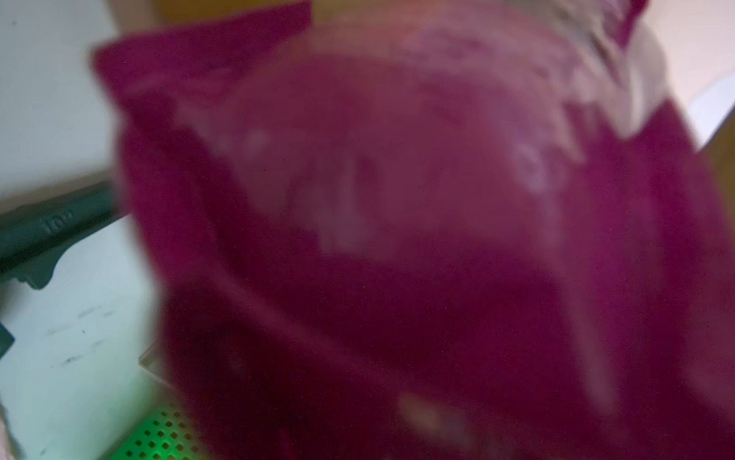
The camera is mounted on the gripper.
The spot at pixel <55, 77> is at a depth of 15.3 centimeters.
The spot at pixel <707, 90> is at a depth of 21.9 centimeters.
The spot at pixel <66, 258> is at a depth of 17.5 centimeters.
